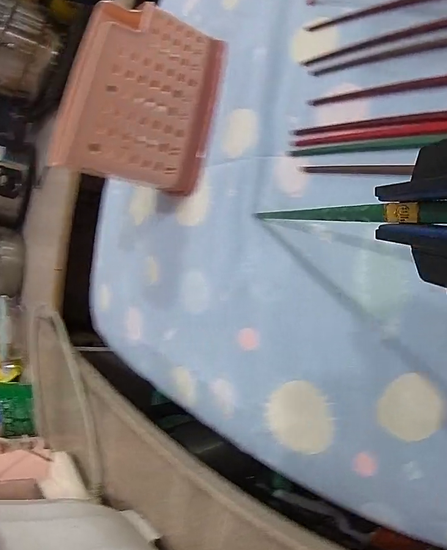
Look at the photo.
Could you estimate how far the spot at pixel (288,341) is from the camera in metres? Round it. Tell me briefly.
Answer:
0.29 meters, roughly.
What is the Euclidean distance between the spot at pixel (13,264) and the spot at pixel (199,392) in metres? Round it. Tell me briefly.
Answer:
Roughly 0.66 meters in a straight line.
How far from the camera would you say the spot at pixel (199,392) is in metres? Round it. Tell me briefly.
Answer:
Estimated at 0.36 meters.
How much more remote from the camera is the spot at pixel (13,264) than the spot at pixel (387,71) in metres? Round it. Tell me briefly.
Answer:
Roughly 0.58 meters farther from the camera.
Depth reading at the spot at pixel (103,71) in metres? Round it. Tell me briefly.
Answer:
Roughly 0.29 meters from the viewpoint.
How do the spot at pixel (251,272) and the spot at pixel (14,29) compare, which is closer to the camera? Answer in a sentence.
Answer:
The nearer one is the spot at pixel (251,272).
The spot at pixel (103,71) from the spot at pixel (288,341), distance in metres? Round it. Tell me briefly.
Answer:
roughly 0.28 meters
